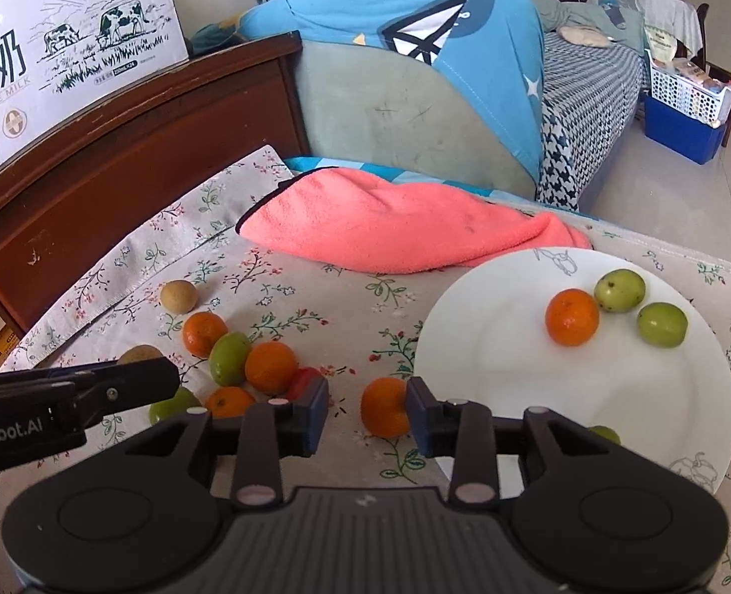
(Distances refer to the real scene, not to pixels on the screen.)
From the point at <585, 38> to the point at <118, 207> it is 60.2 inches.
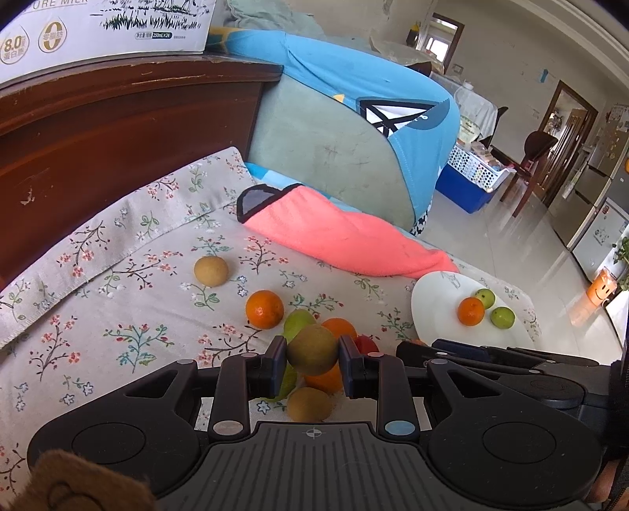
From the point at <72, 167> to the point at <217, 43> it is 15.2 inches.
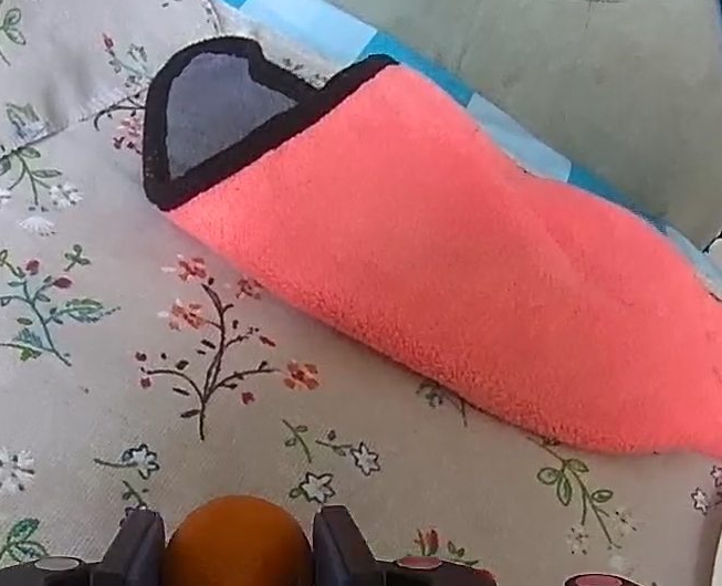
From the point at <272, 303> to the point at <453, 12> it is 8.1 inches.
